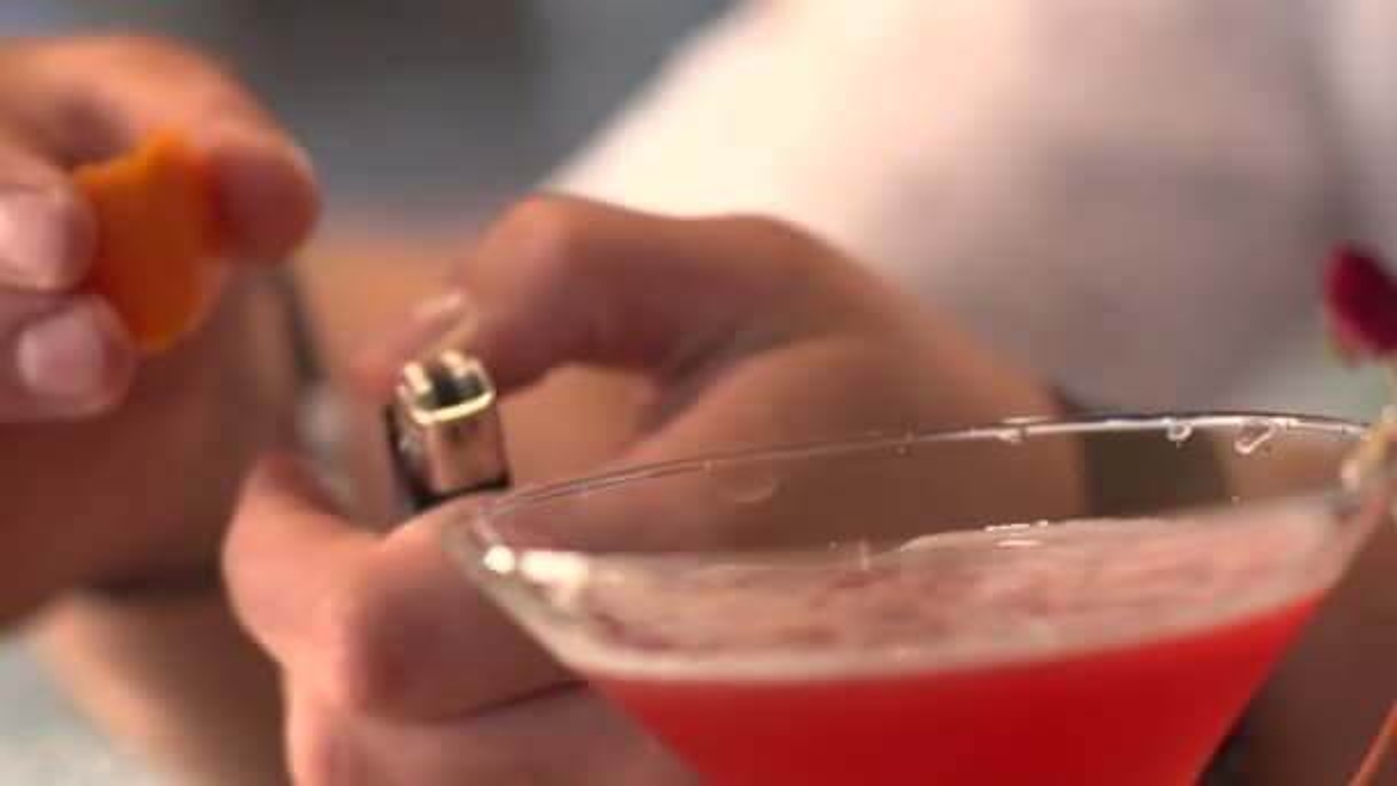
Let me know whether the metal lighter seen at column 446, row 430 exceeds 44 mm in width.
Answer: No.
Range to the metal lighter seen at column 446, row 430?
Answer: 0.409 m, roughly.
